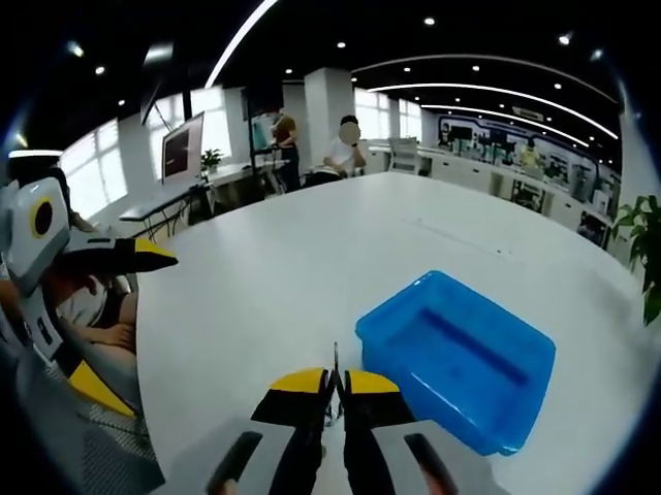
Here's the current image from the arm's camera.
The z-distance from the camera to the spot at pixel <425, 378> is 17 centimeters.
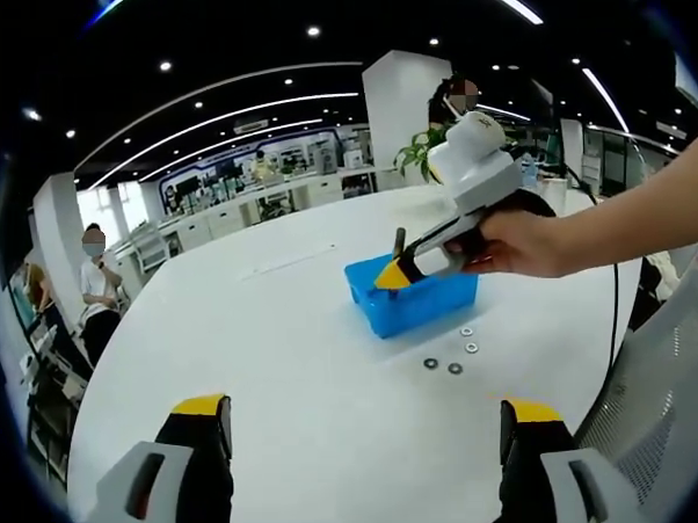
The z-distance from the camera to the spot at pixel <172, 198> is 387 centimeters.
